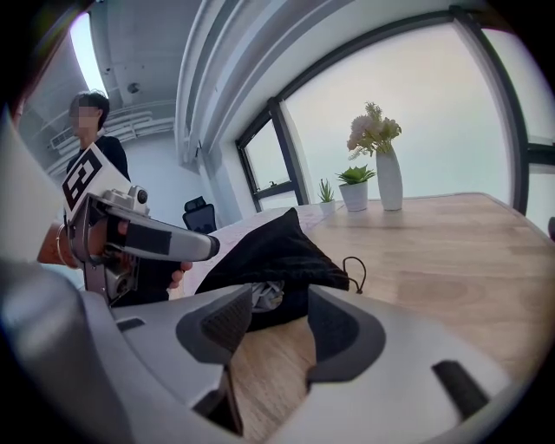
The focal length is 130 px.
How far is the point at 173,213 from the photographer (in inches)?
79.61

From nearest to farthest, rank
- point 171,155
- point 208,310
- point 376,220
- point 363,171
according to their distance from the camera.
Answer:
point 208,310
point 376,220
point 363,171
point 171,155

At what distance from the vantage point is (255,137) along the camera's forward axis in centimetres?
149.5

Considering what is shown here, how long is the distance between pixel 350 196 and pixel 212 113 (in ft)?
5.878

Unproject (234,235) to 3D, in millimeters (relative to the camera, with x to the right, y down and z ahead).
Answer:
(-235, 69, 639)

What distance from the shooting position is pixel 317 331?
0.270 ft

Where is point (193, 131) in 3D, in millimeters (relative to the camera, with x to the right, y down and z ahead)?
(-1173, -1218, 1361)

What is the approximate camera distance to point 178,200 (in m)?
2.072

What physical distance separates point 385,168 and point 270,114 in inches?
53.12

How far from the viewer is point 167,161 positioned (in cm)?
189.7

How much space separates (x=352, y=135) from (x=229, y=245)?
1.981ft

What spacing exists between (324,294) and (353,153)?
48.6 centimetres

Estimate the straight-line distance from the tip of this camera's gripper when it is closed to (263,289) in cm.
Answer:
5.8

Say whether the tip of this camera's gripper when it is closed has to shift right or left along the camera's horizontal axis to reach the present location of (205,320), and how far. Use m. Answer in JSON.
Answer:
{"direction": "left", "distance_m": 0.025}

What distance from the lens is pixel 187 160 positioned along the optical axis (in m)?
2.112

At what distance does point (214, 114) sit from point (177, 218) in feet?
6.136

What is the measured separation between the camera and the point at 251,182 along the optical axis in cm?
191.1

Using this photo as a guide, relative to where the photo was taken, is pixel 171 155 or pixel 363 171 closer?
pixel 363 171

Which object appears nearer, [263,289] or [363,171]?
[263,289]

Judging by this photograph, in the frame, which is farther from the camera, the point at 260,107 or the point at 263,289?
the point at 260,107

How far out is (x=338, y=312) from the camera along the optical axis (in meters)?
0.065

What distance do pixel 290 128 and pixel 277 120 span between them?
148 millimetres

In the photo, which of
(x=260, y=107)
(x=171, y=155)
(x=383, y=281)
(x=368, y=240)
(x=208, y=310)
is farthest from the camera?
(x=171, y=155)

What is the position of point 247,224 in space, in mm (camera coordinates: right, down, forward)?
(-211, 15, 813)

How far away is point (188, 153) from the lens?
1.881m

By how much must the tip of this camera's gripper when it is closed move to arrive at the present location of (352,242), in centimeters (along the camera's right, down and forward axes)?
(16.2, -0.8, 15.5)

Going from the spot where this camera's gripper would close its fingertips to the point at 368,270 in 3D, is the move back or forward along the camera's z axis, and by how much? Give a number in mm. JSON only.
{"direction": "forward", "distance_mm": 65}
